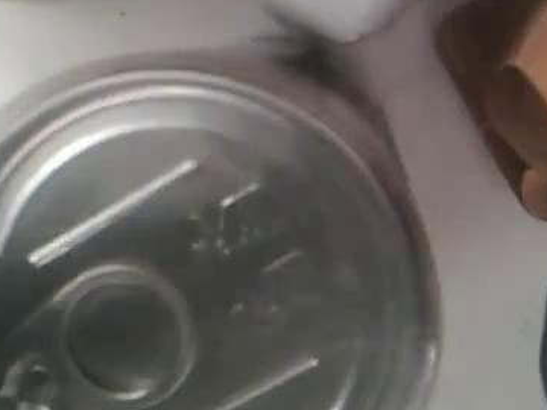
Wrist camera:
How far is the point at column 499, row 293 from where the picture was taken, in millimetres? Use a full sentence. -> Measured from the camera, the point at column 499, row 293 is 222 mm away.
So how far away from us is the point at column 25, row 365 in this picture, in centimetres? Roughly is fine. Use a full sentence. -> From where the picture was taken, the point at column 25, row 365 is about 11 cm away.
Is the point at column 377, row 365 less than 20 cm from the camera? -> Yes.
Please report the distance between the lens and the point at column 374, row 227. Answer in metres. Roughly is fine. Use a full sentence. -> Looking through the camera, the point at column 374, row 227 is about 0.10 m away.
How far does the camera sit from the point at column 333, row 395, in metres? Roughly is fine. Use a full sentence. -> Seen from the camera, the point at column 333, row 395 lies at a depth of 0.11 m.
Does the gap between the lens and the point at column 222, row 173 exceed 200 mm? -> No.
